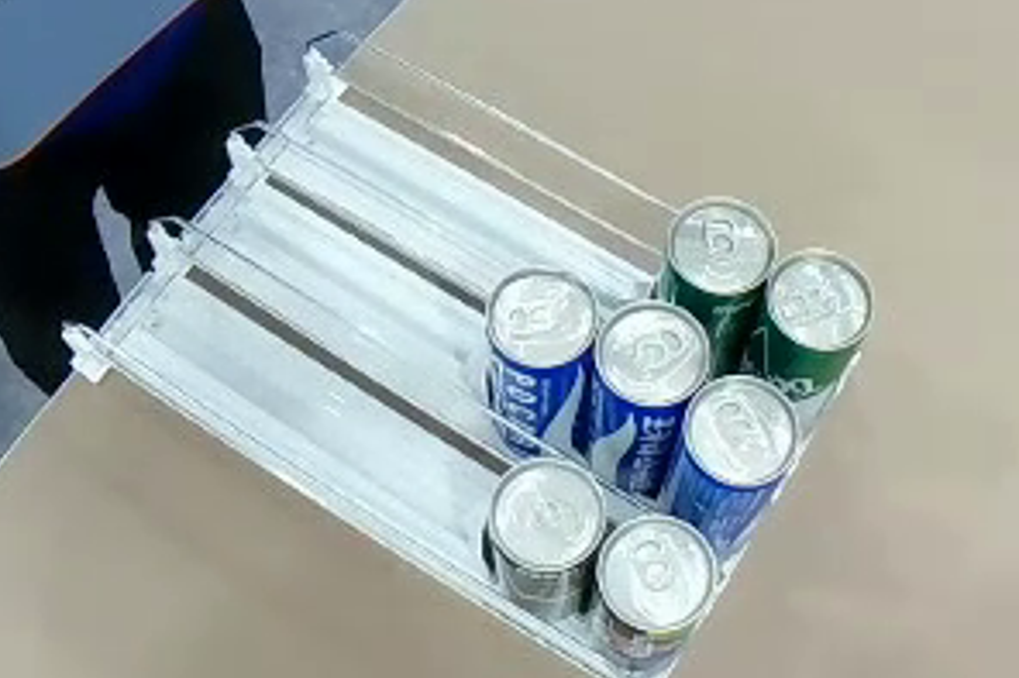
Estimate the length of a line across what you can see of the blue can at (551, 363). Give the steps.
True size ≈ 4.4 cm
Endpoints: (490, 363), (586, 363)
Apparent size = 586 − 490 = 96 px
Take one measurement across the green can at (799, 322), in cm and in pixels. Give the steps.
True size ≈ 4.8 cm
Endpoints: (763, 310), (861, 343)
Apparent size = √((861 − 763)² + (343 − 310)²) = 103 px
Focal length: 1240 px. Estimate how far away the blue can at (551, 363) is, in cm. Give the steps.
Depth = focal length × true size / apparent size = 1240 × 4.4 / 96 = 56.8 cm
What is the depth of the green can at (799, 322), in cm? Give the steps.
Depth = focal length × true size / apparent size = 1240 × 4.8 / 103 = 57.8 cm
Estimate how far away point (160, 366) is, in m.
0.69
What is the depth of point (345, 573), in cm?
65.2
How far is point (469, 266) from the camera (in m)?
0.72
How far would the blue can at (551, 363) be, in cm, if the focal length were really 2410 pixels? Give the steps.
Depth = focal length × true size / apparent size = 2410 × 4.4 / 96 = 110.5 cm
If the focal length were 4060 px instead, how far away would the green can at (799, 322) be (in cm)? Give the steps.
Depth = focal length × true size / apparent size = 4060 × 4.8 / 103 = 189.2 cm
